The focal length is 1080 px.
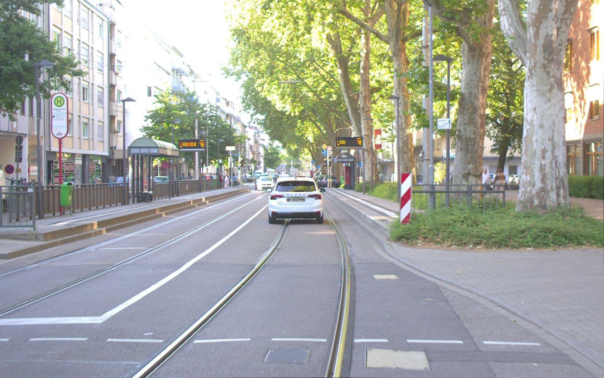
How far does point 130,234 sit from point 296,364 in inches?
747

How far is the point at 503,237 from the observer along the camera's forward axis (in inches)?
788

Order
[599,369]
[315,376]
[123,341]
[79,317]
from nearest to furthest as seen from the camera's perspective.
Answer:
[315,376] → [599,369] → [123,341] → [79,317]

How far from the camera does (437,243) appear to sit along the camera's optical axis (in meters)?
20.6

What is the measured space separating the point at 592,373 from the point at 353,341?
2.19 m

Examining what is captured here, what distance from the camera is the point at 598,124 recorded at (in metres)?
59.5

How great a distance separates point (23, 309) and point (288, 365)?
494cm

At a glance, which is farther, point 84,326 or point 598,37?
point 598,37

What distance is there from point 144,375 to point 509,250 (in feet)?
40.7

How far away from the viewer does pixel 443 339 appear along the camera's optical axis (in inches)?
399

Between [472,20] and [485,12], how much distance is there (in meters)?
0.42

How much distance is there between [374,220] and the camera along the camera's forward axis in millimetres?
31005

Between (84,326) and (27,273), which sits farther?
(27,273)

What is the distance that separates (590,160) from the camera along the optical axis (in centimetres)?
6107

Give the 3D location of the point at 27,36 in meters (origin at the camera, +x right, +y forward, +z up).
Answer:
(-11.59, 45.76, 6.27)

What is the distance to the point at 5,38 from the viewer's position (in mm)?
45639

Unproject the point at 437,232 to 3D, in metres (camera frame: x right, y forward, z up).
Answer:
(2.64, 20.75, -0.91)

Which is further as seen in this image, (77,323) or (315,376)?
(77,323)

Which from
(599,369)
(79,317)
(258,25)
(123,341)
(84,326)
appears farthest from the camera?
(258,25)

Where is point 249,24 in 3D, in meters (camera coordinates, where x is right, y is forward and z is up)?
(-3.31, 70.33, 10.42)

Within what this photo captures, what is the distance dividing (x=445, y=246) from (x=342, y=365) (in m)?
11.8

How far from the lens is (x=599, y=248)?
1969 cm

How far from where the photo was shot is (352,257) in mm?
19861
